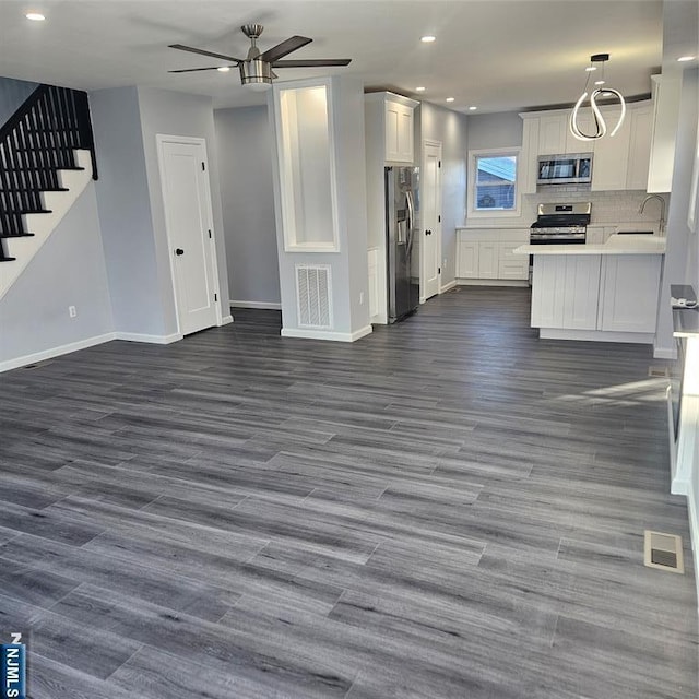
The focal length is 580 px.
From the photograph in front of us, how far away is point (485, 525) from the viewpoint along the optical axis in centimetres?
270

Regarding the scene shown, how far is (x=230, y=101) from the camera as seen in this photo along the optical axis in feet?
23.3

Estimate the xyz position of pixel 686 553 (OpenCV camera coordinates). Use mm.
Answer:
(1415, 855, 2436)

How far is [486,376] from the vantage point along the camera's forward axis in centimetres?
489

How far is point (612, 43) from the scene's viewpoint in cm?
480

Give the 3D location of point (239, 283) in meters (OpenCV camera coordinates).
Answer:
(-1.60, -0.96, 8.43)

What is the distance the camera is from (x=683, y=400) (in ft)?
9.21

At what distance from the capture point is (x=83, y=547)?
8.73 feet

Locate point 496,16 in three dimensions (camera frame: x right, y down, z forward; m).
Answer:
(0.98, -2.23, 3.89)

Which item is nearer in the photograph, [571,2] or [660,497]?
[660,497]

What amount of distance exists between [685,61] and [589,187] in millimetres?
4383

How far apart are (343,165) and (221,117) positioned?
297 centimetres

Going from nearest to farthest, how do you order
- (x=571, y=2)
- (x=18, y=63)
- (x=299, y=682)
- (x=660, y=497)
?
(x=299, y=682)
(x=660, y=497)
(x=571, y=2)
(x=18, y=63)

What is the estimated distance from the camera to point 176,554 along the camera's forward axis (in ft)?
8.47

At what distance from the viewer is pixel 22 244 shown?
5.64 meters

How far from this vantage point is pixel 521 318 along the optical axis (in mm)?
7074

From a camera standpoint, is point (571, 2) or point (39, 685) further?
point (571, 2)

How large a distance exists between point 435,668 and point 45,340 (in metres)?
5.43

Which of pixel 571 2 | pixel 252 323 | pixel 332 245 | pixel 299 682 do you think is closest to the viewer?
pixel 299 682

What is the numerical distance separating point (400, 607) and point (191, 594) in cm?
83

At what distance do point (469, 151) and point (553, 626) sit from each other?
28.5 feet

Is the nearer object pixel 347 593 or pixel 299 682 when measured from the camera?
pixel 299 682

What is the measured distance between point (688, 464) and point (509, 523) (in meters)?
0.94
